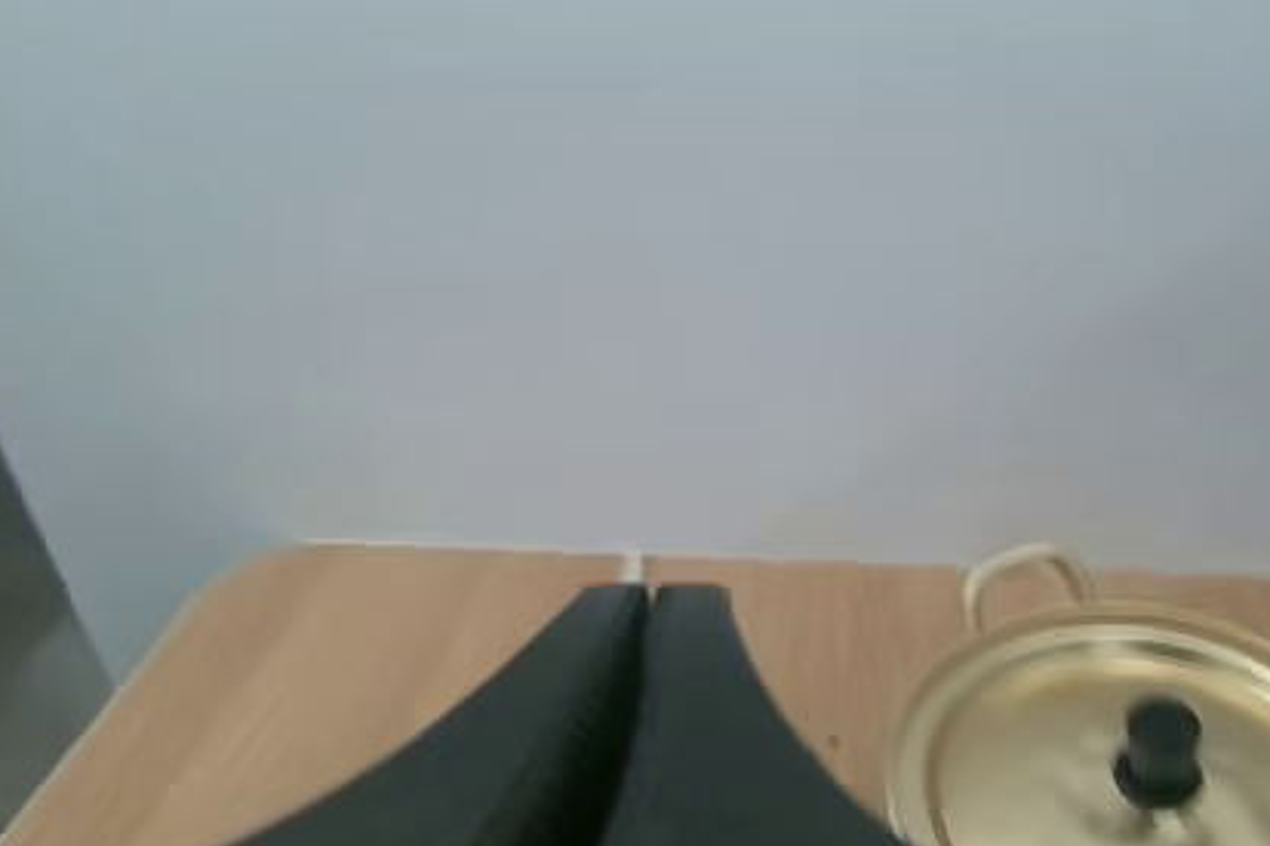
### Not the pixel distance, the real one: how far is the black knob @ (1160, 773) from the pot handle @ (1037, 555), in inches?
8.4 in

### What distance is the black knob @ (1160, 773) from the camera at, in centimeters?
35.1 cm

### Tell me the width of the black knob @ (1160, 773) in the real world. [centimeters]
2.2 cm

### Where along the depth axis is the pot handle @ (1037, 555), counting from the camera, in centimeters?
56.2 cm

